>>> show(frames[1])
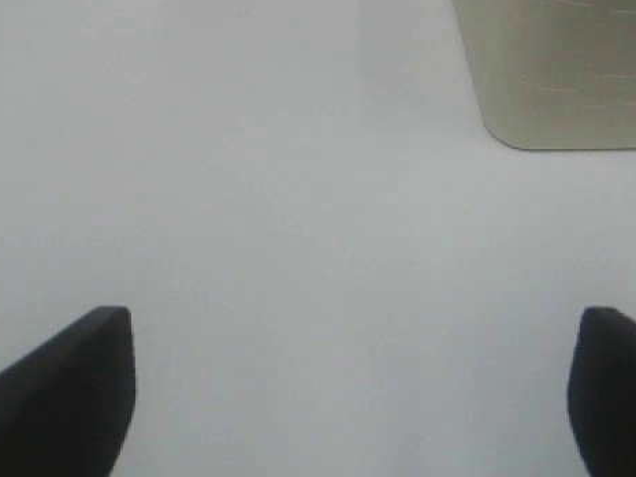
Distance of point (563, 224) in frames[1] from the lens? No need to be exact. 0.44 meters
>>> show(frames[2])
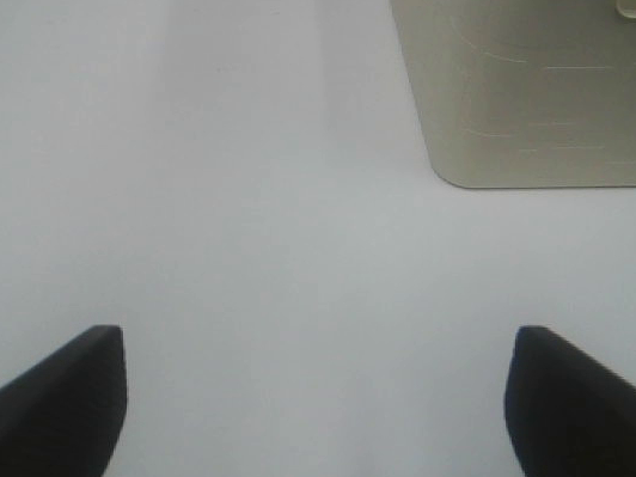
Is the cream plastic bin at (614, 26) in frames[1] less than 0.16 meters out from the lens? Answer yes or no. no
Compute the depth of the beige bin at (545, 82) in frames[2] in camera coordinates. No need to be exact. 0.39 meters
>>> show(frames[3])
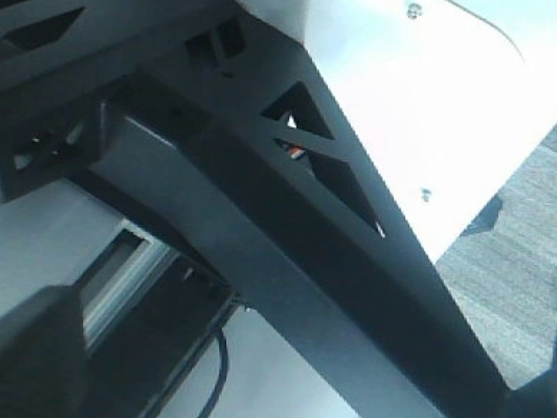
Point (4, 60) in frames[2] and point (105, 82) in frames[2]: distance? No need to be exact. 0.10 meters
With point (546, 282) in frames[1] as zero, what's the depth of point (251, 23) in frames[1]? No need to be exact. 0.13 meters
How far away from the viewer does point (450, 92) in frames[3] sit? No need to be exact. 0.34 meters
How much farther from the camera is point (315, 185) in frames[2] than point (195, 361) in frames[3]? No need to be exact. 0.13 meters
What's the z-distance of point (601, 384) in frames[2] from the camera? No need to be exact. 0.09 meters
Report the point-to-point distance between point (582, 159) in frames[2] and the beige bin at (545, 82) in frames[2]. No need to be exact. 0.10 meters
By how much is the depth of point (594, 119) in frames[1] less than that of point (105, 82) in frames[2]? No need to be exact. 0.09 meters
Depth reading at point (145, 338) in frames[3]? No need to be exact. 0.33 meters
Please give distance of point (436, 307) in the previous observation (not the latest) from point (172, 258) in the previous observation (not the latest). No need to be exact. 0.19 meters
